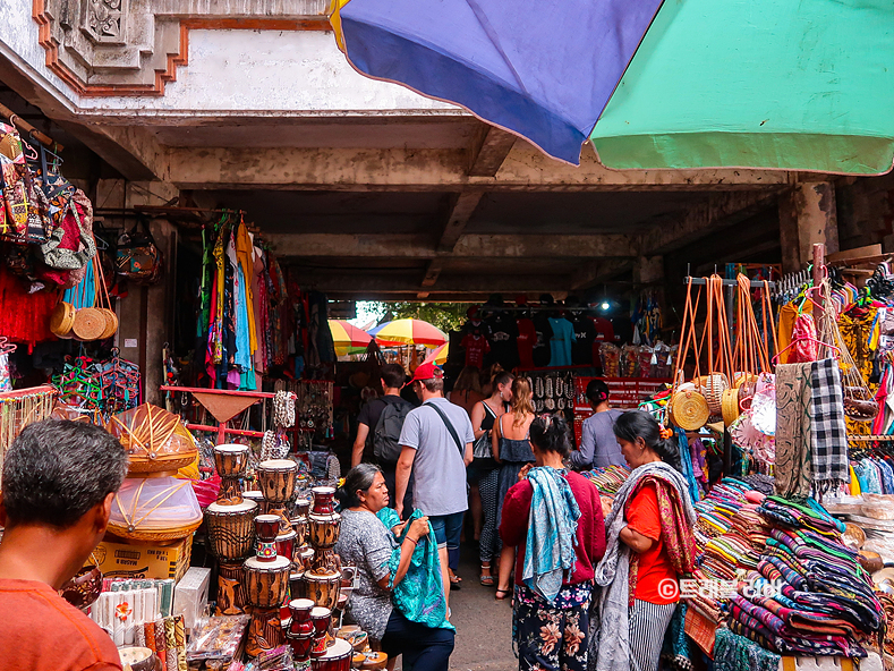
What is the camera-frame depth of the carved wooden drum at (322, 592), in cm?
294.7
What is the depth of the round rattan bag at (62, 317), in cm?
467.2
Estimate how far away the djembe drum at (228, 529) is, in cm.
289.8
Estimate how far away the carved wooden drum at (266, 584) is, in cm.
270.9
